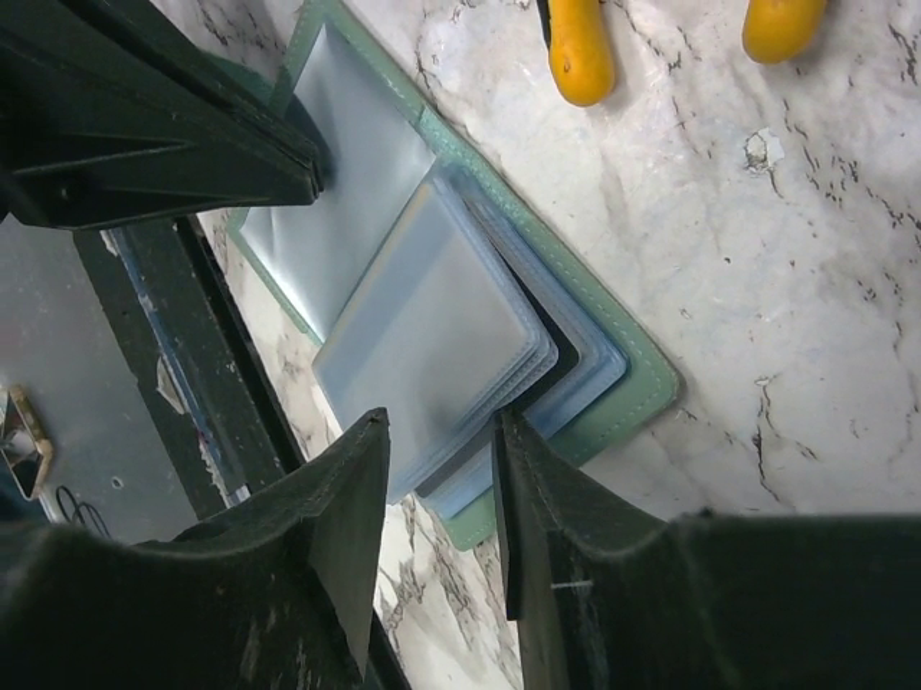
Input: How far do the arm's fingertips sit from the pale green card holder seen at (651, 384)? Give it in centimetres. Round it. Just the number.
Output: 5
